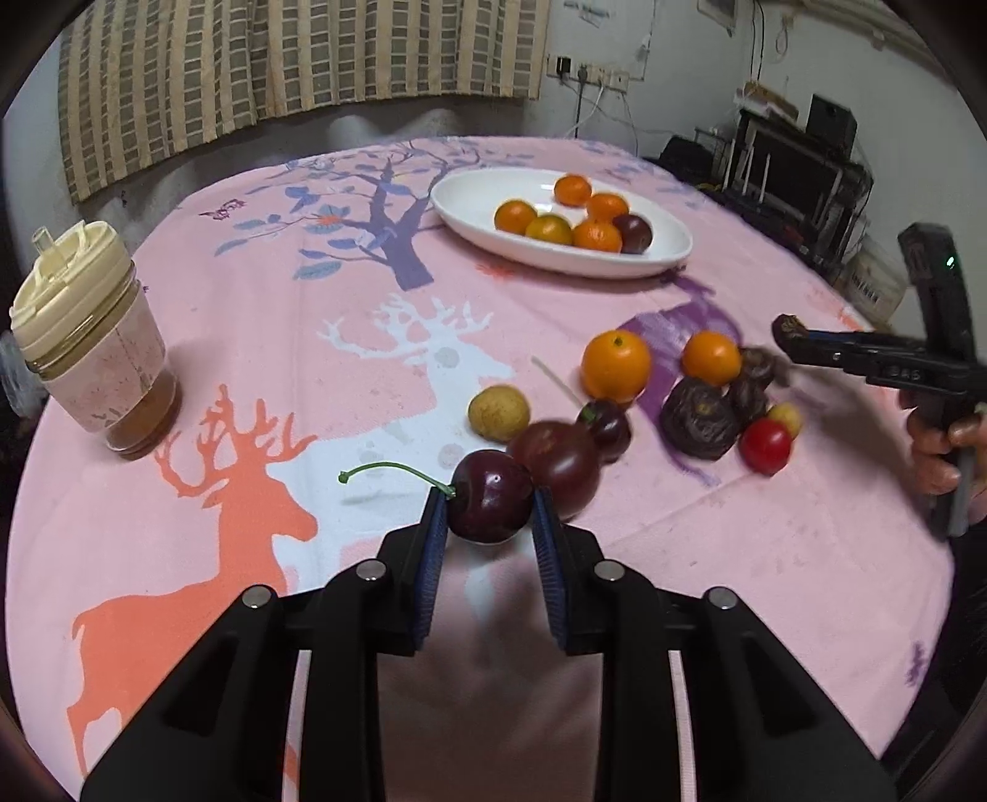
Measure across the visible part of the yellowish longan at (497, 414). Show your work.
Real size ≈ 2.7 cm
Edge pixels: (477, 434), (521, 391)
Size in the image = √((521 - 477)² + (434 - 391)²) = 62 px
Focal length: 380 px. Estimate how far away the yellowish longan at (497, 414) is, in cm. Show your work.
Depth = focal length · real size / size in the image = 380 · 2.7 / 62 = 16.5 cm
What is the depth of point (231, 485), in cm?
14.4
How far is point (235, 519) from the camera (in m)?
0.13
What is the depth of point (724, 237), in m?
0.40
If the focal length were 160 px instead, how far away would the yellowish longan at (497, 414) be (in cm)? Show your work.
Depth = focal length · real size / size in the image = 160 · 2.7 / 62 = 7.0 cm
